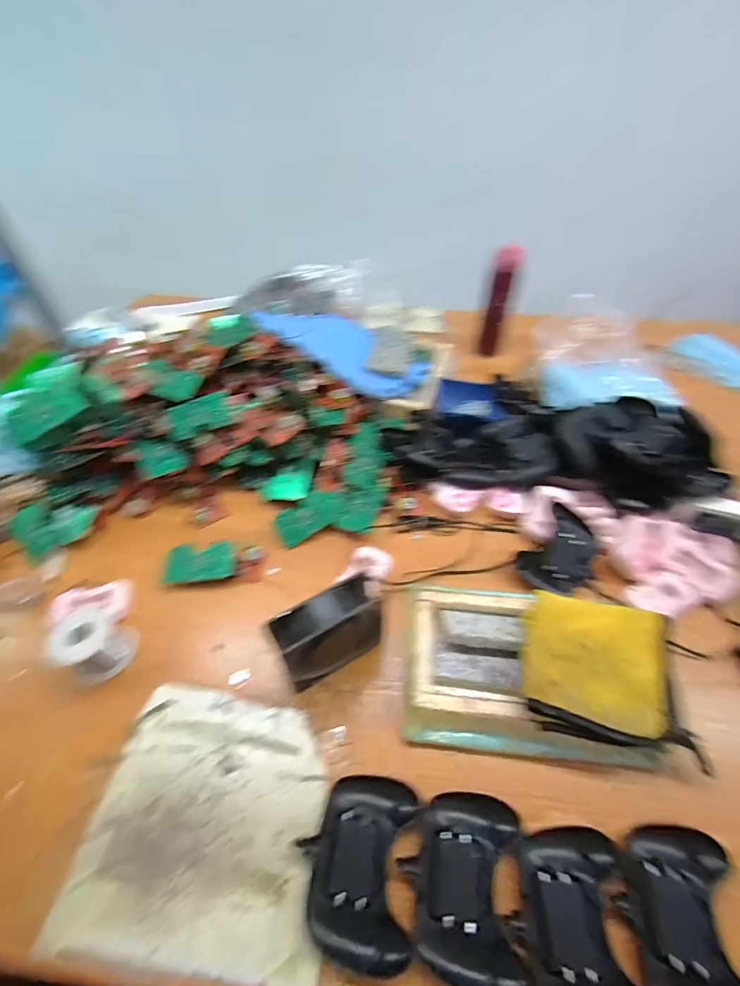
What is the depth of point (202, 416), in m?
0.614
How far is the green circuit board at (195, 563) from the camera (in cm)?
54.2
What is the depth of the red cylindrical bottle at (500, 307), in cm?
88.8
